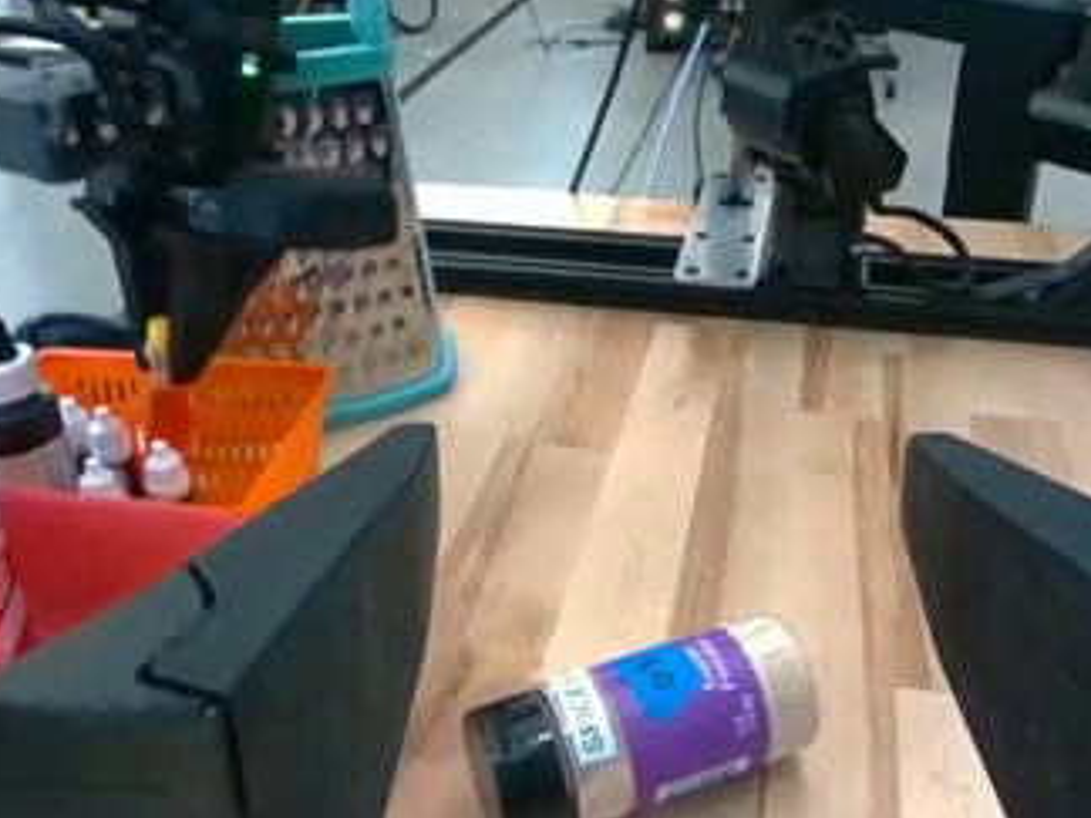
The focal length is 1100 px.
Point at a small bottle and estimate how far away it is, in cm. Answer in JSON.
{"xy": [651, 725], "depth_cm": 34.0}
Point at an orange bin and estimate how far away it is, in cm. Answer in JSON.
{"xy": [240, 422], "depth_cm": 52.3}
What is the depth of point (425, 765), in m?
0.378
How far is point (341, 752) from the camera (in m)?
0.078
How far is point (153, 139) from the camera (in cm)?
40.9
